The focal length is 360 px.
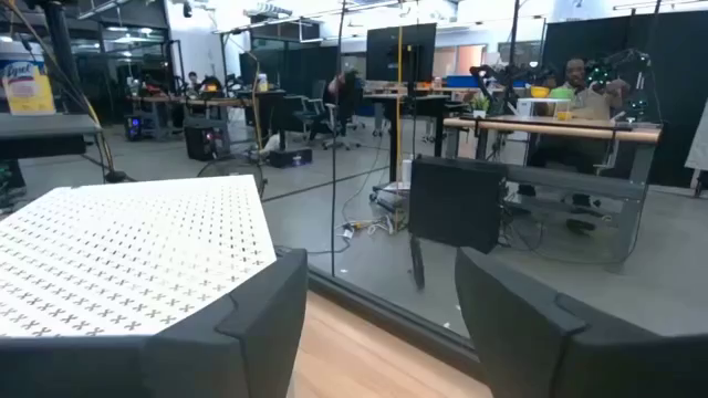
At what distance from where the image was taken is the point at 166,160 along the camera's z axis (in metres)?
4.319

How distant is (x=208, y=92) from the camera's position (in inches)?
184.30

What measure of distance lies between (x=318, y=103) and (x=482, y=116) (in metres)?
2.143

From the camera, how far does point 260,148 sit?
3887mm

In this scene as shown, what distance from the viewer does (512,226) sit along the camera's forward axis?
112.27 inches

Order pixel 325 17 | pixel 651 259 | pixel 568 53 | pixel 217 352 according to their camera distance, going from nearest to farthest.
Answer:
1. pixel 217 352
2. pixel 651 259
3. pixel 568 53
4. pixel 325 17

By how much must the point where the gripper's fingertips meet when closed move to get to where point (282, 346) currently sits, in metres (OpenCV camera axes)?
(-0.025, 0.013, -0.032)

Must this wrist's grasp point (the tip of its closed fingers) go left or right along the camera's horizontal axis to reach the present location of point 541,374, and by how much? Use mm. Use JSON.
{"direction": "right", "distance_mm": 25}

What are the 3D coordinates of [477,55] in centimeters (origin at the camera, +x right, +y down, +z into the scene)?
(157.5, -180.8, 440.3)

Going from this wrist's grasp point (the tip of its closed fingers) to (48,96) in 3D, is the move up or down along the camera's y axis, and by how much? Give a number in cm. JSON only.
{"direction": "up", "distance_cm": 33.3}

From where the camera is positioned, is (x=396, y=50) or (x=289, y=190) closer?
(x=396, y=50)

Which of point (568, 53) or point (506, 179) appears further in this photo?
point (568, 53)

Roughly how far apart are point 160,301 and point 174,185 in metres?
0.243

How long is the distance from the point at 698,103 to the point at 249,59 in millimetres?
4990

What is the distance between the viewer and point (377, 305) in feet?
1.283

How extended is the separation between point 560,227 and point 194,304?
10.505 feet

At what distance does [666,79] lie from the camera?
3363mm

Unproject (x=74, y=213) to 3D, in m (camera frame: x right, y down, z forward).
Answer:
(-0.250, 0.011, 0.320)

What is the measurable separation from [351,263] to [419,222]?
0.673 metres

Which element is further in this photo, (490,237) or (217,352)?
(490,237)

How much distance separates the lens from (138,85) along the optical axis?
4955mm

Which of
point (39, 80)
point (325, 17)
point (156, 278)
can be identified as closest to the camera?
point (156, 278)

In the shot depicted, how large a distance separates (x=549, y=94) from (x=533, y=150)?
40.8cm

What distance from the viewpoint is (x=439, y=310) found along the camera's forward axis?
1911 mm

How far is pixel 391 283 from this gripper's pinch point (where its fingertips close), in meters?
2.111

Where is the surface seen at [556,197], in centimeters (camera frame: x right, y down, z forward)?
(167.1, -3.3, 286.7)

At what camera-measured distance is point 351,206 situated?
3.333 metres
